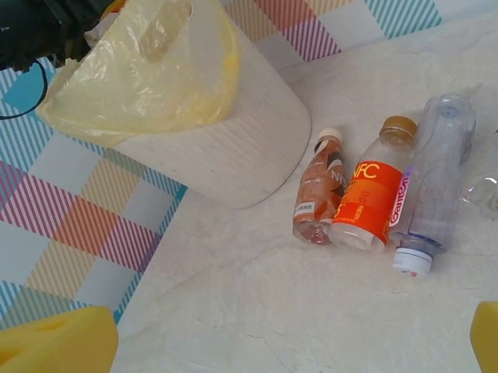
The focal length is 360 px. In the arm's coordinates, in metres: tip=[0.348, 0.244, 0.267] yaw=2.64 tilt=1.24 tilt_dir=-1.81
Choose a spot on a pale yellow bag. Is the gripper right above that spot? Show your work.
Pale yellow bag: pixel (136, 69)
Where the gripper would land: below the image
Offset right in the image ≈ -0.185 m
Offset up in the image ≈ 0.291 m
Image right, in the arm's axes = (cos(yaw), sin(yaw)) = (cos(2.64), sin(2.64)) = (-0.877, 0.481)
Image up, in the arm's axes = (-sin(yaw), cos(yaw)) = (-0.481, -0.877)
Move = offset right × image right + offset up × image up = -0.185 × (-0.877, 0.481) + 0.291 × (-0.481, -0.877) = (0.022, -0.344) m
Target = tip + move = (0.348, 0.244) + (0.022, -0.344) = (0.370, -0.100) m
Length of the move = √(0.022² + (-0.344)²) = 0.345 m
Lined up (within 0.02 m)? 0.345 ≥ 0.02, so no
